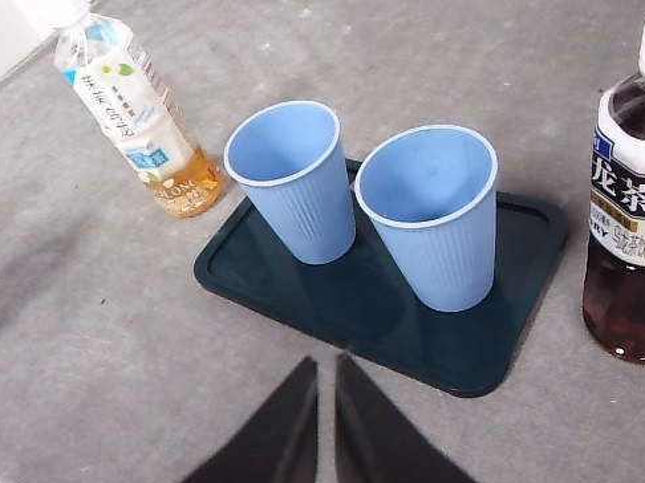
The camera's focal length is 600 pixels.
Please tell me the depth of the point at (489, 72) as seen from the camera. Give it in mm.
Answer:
Estimated at 556 mm.
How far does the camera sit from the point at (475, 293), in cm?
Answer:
Roughly 39.6 cm from the viewpoint.
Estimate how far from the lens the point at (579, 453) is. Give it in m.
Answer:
I'd say 0.336 m.
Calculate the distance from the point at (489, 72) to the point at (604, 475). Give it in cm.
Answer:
That's roughly 36.6 cm.
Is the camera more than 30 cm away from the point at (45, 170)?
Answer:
yes
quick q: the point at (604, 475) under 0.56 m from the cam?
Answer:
yes
